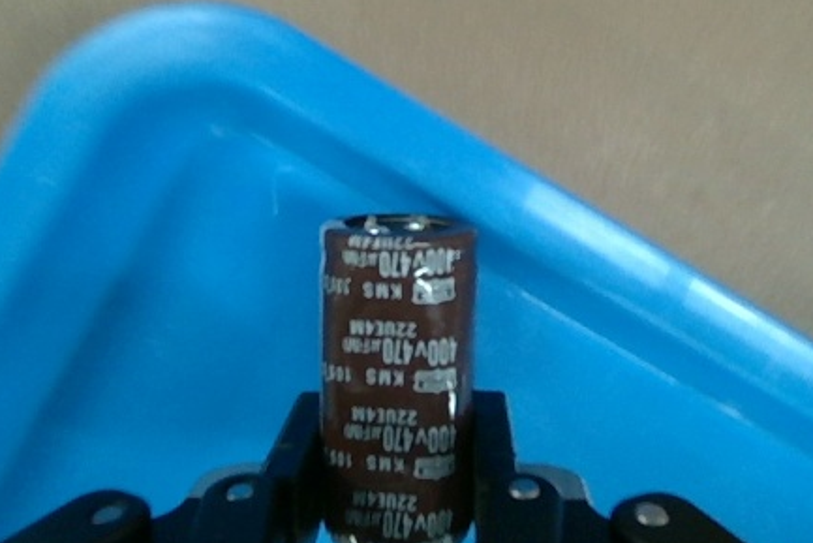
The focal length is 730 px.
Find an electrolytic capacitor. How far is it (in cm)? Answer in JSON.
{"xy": [393, 384], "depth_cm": 12.3}
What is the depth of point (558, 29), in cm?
16.8
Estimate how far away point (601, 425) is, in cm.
17.4
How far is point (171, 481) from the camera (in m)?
0.166
